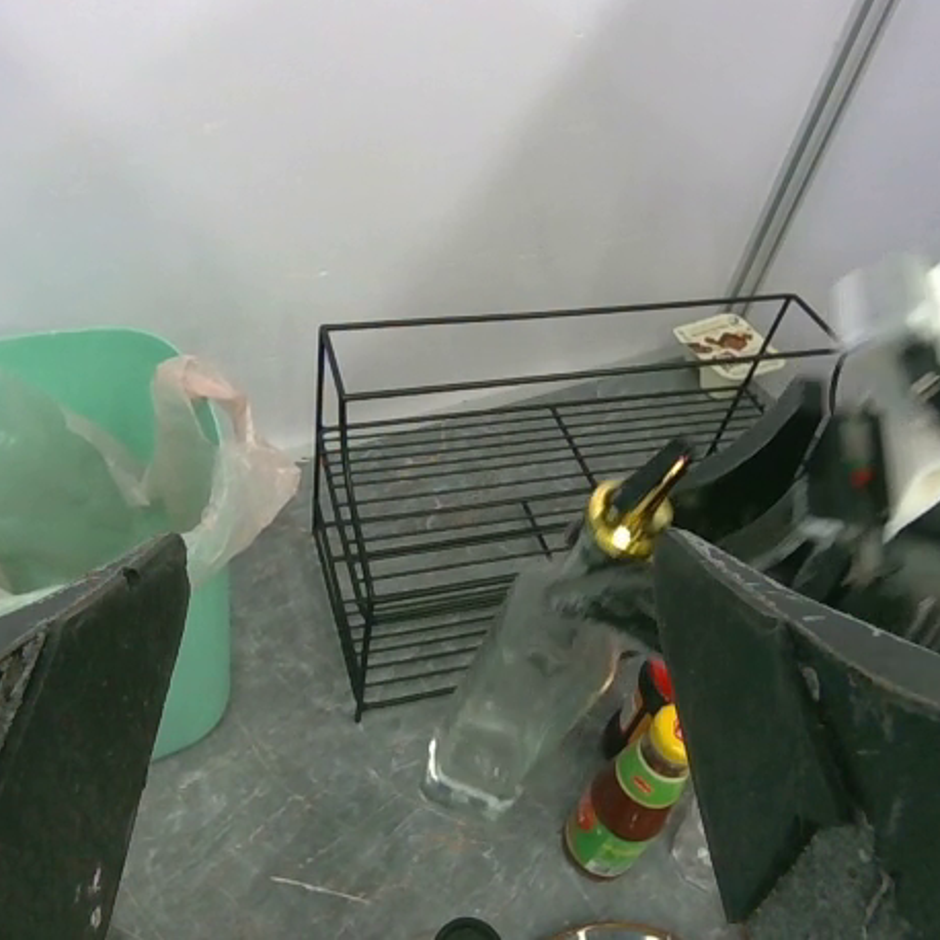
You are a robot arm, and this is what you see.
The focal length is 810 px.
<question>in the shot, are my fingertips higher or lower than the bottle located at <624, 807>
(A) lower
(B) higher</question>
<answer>B</answer>
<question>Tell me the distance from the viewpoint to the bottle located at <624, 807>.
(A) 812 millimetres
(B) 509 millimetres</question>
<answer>B</answer>
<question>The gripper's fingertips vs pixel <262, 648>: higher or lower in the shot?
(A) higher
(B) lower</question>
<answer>A</answer>
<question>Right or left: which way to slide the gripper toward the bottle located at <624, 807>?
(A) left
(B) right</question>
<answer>B</answer>
